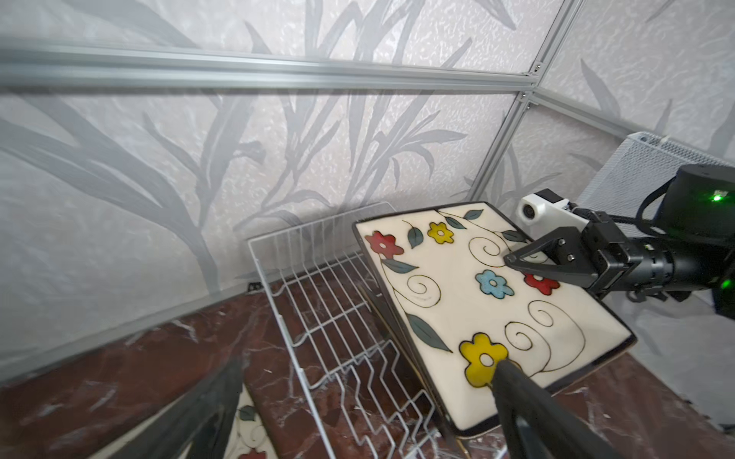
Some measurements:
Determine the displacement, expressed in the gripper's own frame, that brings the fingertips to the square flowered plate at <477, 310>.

right: 108 millimetres / down: 88 millimetres / forward: 125 millimetres

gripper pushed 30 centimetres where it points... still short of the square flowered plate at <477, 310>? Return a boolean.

false

